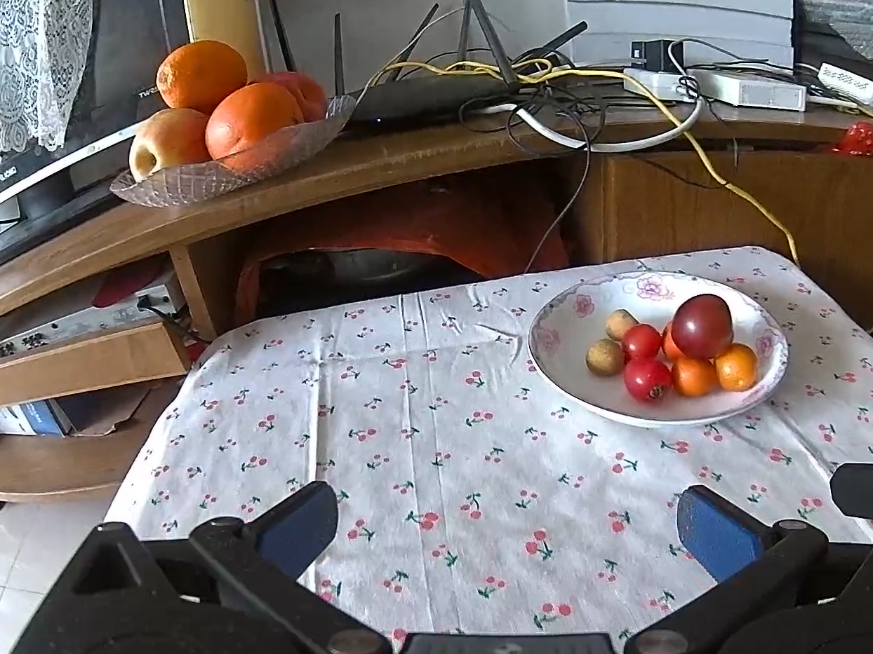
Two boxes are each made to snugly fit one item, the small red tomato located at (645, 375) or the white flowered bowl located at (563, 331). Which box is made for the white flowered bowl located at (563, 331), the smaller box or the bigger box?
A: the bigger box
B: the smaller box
A
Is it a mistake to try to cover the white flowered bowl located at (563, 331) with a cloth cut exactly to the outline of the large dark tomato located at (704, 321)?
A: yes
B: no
A
